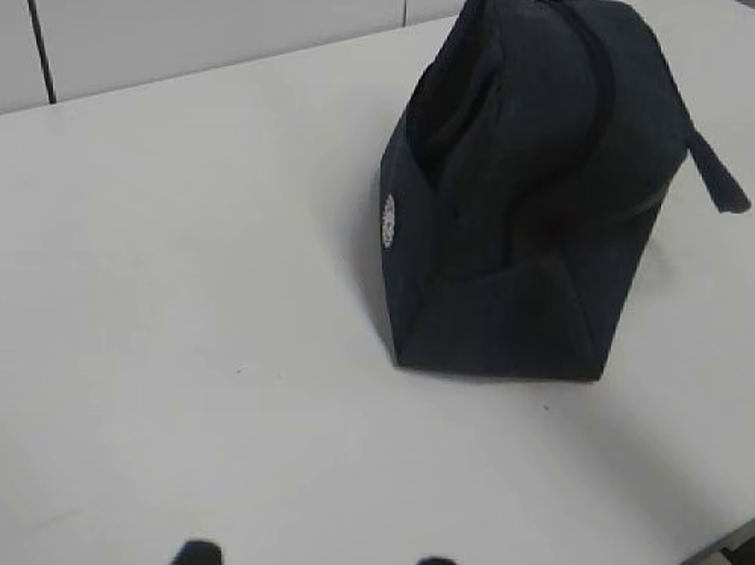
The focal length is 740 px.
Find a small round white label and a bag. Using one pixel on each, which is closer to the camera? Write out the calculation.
Small round white label: at (390, 202), depth ≈ 46.0 cm
Bag: at (545, 134), depth ≈ 38.4 cm
Depths: 38.4 < 46.0
Closer: bag
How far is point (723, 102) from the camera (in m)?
0.650
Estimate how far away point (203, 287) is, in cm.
49.3
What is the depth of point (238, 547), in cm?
36.2
